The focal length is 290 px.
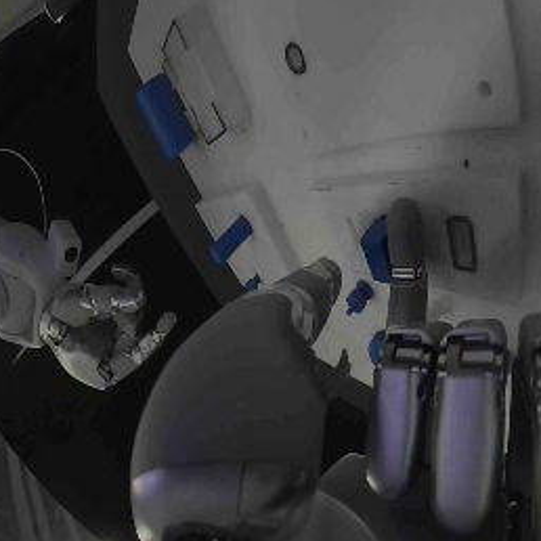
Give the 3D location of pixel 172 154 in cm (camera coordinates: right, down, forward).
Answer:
(-9.3, -8.5, 25.7)

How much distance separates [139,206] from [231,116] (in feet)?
5.051

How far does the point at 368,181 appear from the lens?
0.129m

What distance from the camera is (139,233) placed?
1.517m

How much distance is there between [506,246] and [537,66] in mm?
56

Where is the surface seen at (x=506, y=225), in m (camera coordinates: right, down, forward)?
(0.084, -0.015, 0.078)

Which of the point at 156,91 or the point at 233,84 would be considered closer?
the point at 233,84

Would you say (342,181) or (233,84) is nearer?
(342,181)

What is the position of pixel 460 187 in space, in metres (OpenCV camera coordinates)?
(0.069, -0.027, 0.088)

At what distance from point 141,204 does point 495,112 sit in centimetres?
168.9

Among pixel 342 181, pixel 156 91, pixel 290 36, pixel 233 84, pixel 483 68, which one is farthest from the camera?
pixel 156 91

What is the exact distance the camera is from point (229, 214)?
10.98 inches

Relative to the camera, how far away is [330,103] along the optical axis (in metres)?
0.118

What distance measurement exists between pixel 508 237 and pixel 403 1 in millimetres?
78

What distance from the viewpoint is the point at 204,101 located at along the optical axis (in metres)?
0.183

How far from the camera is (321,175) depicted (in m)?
0.163

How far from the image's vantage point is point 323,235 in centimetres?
19.9

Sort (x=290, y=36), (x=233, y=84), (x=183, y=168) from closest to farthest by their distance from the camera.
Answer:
(x=290, y=36) < (x=233, y=84) < (x=183, y=168)

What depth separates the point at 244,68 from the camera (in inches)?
6.42

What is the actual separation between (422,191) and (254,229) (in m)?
0.165

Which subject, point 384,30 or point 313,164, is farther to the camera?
point 313,164

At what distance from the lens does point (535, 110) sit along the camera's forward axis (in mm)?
57
